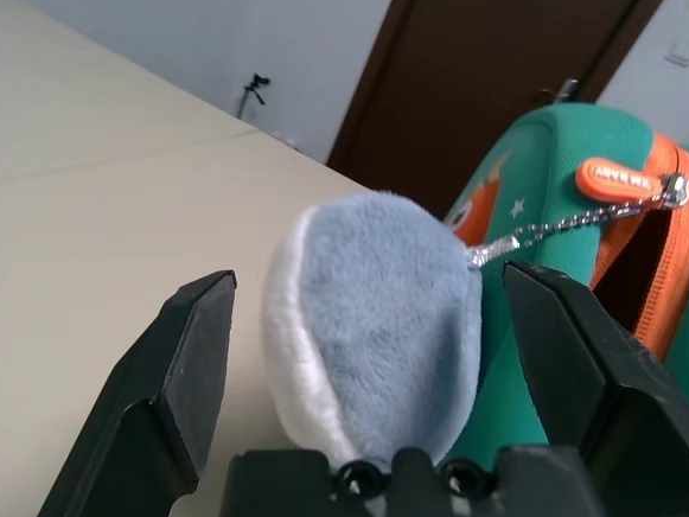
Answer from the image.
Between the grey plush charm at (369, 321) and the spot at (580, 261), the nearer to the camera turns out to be the grey plush charm at (369, 321).
